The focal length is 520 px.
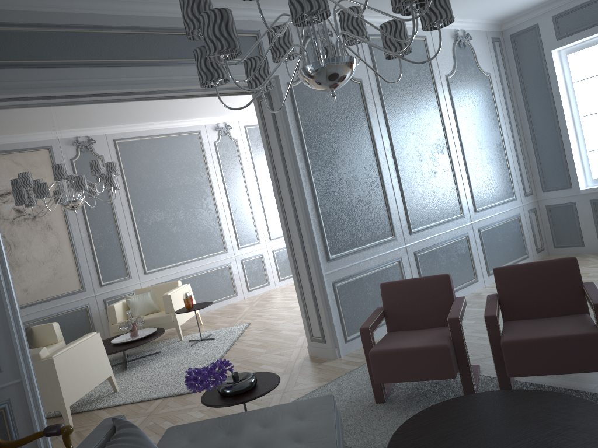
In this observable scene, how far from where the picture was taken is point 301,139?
13.2 ft

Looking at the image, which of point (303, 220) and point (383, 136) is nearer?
point (303, 220)

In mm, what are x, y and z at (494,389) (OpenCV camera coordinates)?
(1081, 966, 2865)

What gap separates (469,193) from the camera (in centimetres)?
527

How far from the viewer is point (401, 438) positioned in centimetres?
209

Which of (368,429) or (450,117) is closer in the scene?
(368,429)

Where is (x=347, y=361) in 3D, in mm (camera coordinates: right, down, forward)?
(364, 1106, 3908)

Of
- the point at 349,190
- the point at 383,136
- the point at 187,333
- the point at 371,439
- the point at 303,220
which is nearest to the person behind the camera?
the point at 371,439

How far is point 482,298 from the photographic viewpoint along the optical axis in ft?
15.8

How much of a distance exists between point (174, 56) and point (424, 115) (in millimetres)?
2537

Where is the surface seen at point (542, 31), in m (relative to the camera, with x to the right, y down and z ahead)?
(2.65, -2.00, 5.64)

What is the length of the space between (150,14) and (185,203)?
4159 millimetres

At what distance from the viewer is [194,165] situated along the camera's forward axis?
7487 mm

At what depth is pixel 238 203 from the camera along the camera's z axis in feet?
25.8

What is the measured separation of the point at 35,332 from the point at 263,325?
96.3 inches

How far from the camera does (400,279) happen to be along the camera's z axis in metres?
4.53

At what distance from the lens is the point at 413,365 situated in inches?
110

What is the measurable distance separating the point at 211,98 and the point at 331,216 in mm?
3075

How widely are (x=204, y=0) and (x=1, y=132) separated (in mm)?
5059

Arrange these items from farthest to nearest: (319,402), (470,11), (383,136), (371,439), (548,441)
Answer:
(470,11) > (383,136) > (371,439) > (319,402) > (548,441)

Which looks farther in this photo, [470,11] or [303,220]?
[470,11]

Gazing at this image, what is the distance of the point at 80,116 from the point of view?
591 cm

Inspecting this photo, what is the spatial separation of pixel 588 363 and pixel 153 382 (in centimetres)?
337
